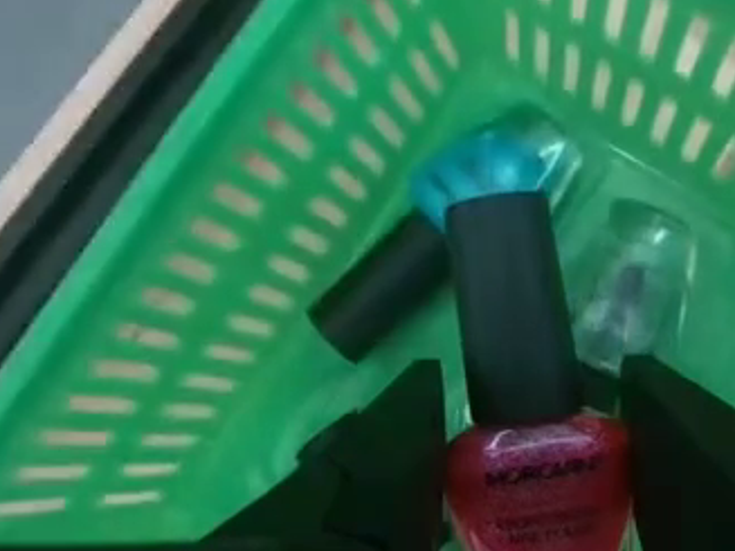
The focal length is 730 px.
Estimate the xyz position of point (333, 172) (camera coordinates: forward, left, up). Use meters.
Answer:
(0.147, 0.006, 0.021)

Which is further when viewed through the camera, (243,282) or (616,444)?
(243,282)

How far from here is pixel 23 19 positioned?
1329 mm

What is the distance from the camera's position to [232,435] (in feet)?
0.532

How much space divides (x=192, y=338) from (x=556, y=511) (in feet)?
0.269

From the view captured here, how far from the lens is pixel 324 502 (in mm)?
65

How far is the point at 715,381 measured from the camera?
13.7 cm

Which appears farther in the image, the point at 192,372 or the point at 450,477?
the point at 192,372

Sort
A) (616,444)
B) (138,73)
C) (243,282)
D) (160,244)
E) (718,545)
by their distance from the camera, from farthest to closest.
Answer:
1. (138,73)
2. (243,282)
3. (160,244)
4. (616,444)
5. (718,545)

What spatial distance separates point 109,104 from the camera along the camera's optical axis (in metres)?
0.170

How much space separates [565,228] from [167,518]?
103mm

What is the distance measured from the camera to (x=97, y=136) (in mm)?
169

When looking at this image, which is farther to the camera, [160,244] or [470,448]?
[160,244]

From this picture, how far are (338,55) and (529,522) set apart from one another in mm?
85

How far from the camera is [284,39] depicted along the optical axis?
0.392 feet

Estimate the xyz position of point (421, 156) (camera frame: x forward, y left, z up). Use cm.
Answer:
(15.9, -1.2, 2.6)

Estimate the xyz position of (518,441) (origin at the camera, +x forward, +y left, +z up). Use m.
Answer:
(0.085, -0.018, -0.020)

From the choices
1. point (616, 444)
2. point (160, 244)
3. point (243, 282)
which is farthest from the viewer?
point (243, 282)

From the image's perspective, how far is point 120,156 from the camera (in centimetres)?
16.7

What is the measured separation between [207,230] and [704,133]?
9.2cm

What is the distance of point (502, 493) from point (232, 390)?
0.282 ft

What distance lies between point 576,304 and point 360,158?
0.053 metres

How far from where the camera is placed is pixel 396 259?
148mm
